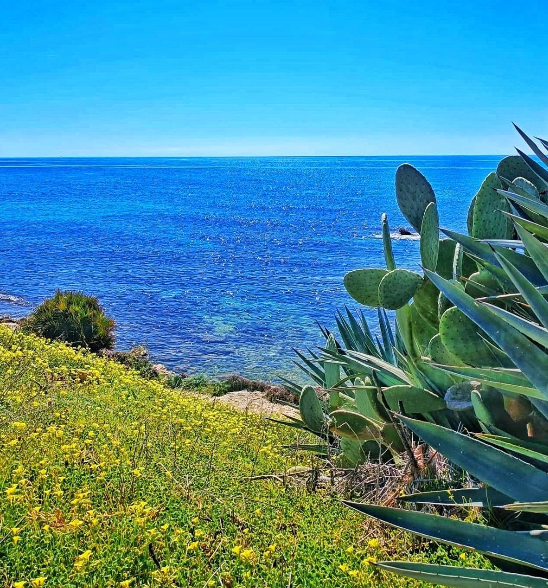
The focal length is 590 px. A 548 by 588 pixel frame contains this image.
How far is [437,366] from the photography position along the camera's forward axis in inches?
83.7

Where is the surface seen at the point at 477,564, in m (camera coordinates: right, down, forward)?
(1.00, 1.32, 2.88)

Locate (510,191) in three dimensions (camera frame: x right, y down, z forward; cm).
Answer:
(110, -47, 275)

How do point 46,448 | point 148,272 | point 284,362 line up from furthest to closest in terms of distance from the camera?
1. point 148,272
2. point 284,362
3. point 46,448

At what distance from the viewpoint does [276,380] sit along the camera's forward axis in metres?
13.2

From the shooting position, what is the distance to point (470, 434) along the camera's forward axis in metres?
2.76

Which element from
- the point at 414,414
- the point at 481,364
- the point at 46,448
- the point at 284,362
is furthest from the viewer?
the point at 284,362

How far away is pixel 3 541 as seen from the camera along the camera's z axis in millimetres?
3068

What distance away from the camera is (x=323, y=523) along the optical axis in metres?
3.56

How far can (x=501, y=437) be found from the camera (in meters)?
2.32

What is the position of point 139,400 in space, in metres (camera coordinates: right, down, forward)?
(-1.58, 1.25, 6.81)

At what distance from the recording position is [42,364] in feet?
24.8

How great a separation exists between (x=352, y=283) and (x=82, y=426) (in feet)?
9.24

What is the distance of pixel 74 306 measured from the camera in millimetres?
13520

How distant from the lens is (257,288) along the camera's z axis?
24.7m

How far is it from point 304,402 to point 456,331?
6.38ft

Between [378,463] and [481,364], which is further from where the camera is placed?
[378,463]

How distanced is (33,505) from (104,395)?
3.42 metres

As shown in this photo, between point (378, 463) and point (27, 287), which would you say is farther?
point (27, 287)

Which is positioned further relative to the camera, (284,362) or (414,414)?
(284,362)

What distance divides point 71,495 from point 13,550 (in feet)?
2.74

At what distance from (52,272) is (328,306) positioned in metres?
14.7

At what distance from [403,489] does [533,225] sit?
1814 mm
